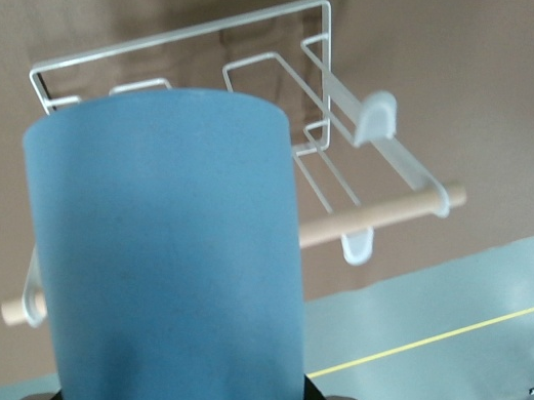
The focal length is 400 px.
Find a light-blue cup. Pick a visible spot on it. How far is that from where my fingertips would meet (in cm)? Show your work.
Where the fingertips would meet: pixel (197, 363), depth ≈ 16.4 cm
Light-blue cup: pixel (167, 281), depth ≈ 8.4 cm
Forward = object depth - fingertip depth = 8.4 - 16.4 = -8.0 cm
Right of the fingertips ≈ -0.1 cm
Down from the fingertips ≈ -4.8 cm
Total distance = sqrt(forward^2 + right^2 + down^2) = sqrt((-8.0)^2 + (-0.1)^2 + (-4.8)^2) = 9.3 cm
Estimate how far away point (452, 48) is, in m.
0.339
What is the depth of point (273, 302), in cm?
9.4
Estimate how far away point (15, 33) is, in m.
0.266
